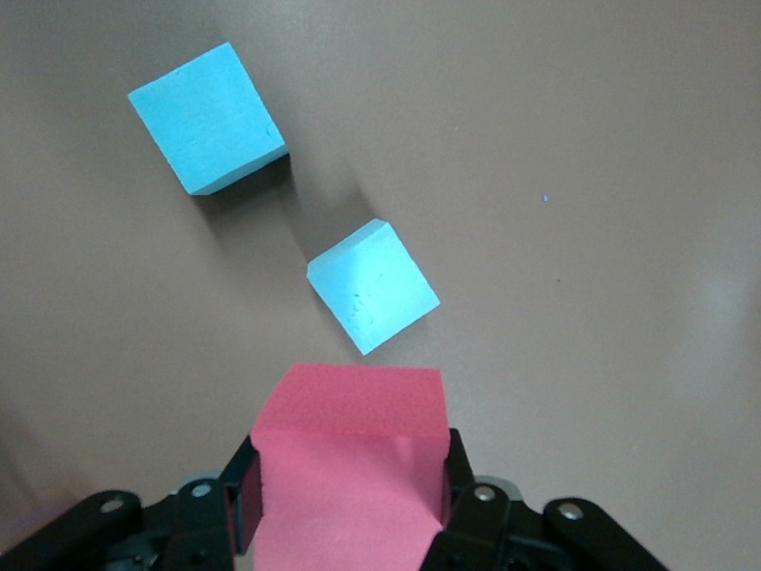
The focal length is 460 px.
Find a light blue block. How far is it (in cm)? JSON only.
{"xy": [205, 113], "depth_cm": 24.5}
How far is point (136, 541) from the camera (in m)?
0.102
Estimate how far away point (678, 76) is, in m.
0.342
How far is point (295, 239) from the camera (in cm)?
32.5
